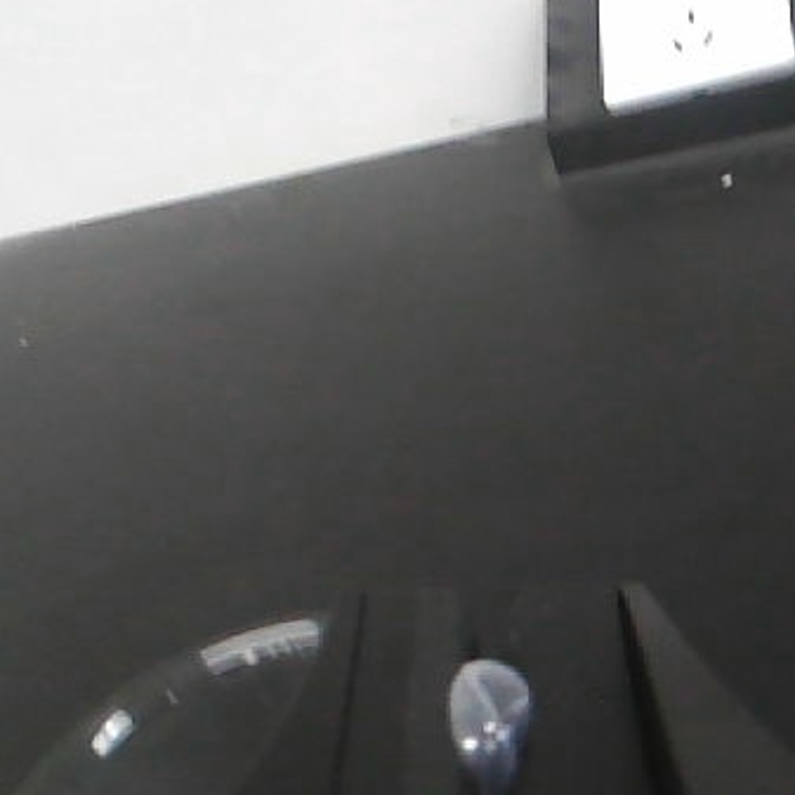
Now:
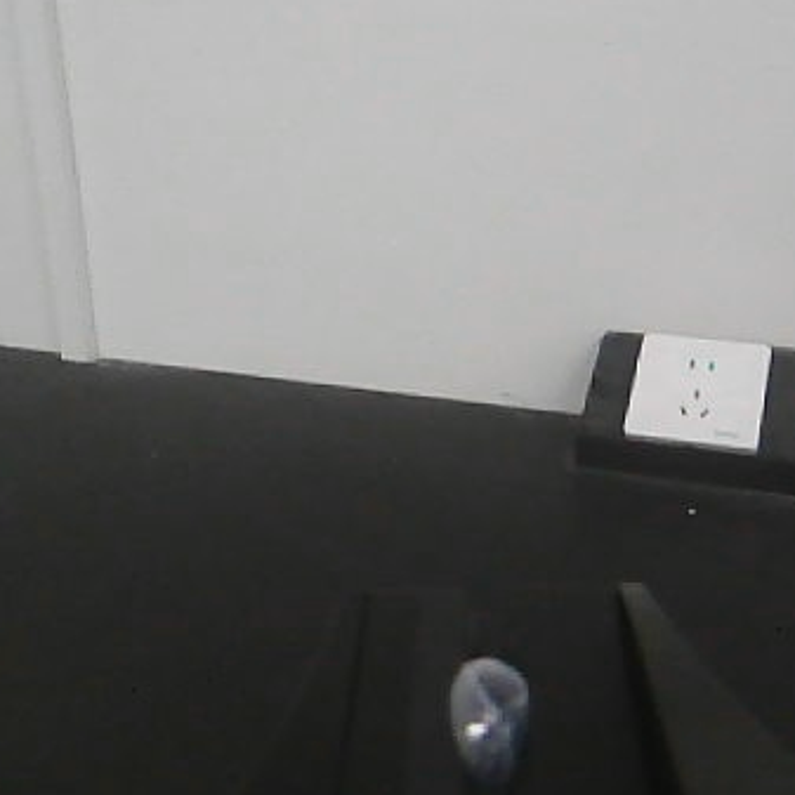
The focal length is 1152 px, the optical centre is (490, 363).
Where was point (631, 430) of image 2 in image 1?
[615, 101]
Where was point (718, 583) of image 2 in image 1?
[787, 262]
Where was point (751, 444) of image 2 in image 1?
[786, 61]
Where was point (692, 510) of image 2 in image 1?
[729, 179]
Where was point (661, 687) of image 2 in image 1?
on the gripper
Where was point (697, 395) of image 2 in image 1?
[691, 17]
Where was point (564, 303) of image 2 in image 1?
out of view
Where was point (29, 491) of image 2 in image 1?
out of view
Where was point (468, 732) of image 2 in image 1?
moved
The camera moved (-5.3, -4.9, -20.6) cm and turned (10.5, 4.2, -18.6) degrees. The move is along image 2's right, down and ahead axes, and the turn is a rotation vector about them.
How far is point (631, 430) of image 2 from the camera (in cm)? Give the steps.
Same point in image 1: (615, 101)
Lens distortion: small
Without the rotation = (615, 101) rotated by (-10.5, -4.2, 18.6) degrees = (571, 352)
Parallax in y = 352 - 430 = -78 px
Pixels from centre = 352 - 363 = -11 px
Depth = (focal length × move down - pixels from centre × move ahead) / parallax = (1152 × (-4.9) - (-11) × (-20.6)) / (-78) = (-5644.8 - 226.6) / (-78) = -5871.4 / (-78) = 75.3 cm
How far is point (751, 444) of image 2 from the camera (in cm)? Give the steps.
Same point in image 1: (786, 61)
Lens distortion: small
Without the rotation = (786, 61) rotated by (-10.5, -4.2, 18.6) degrees = (737, 370)
Parallax in y = 370 - 444 = -74 px
Pixels from centre = 370 - 363 = 7 px
Depth = (focal length × move down - pixels from centre × move ahead) / parallax = (1152 × (-4.9) - 7 × (-20.6)) / (-74) = (-5644.8 - (-144.2)) / (-74) = -5500.6 / (-74) = 74.3 cm
